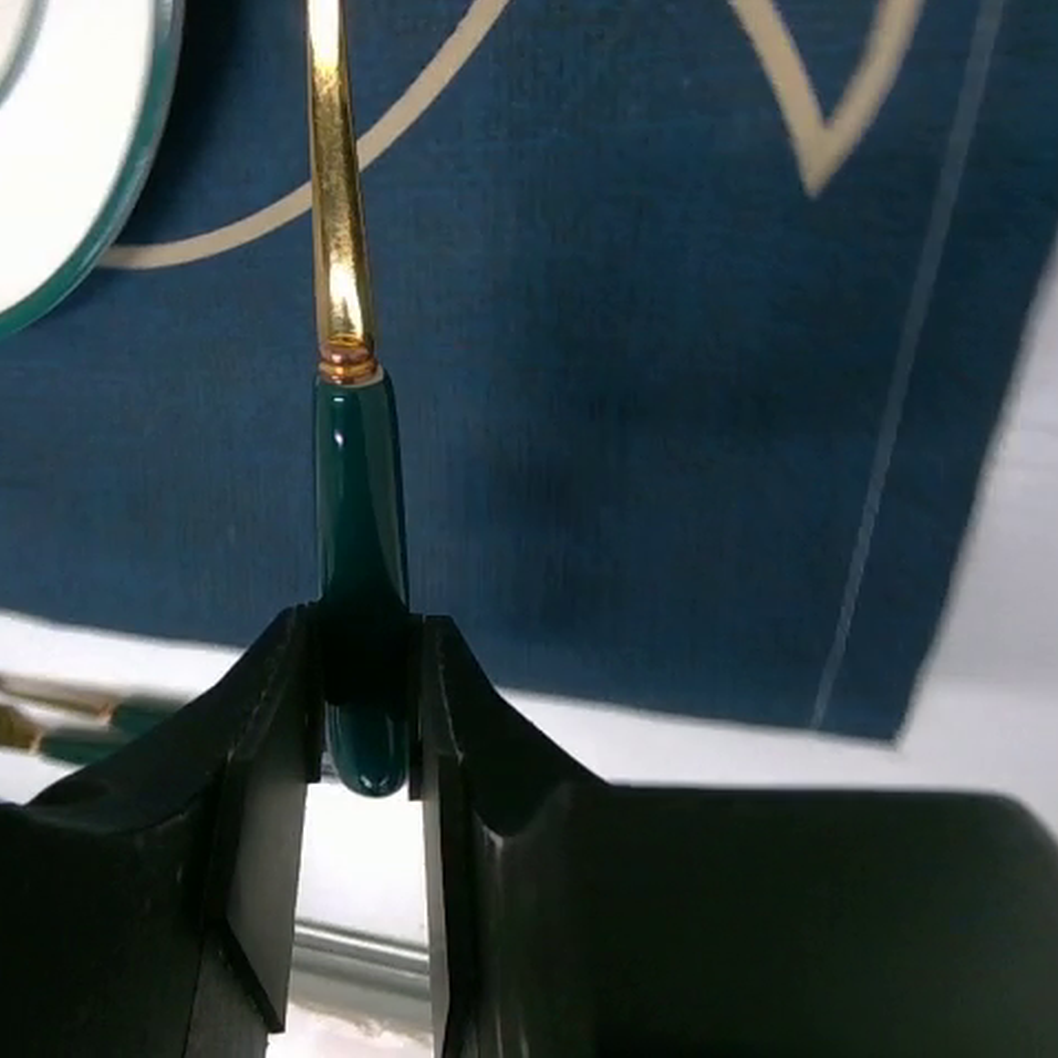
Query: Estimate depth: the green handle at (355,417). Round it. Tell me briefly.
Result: 12 centimetres, roughly.
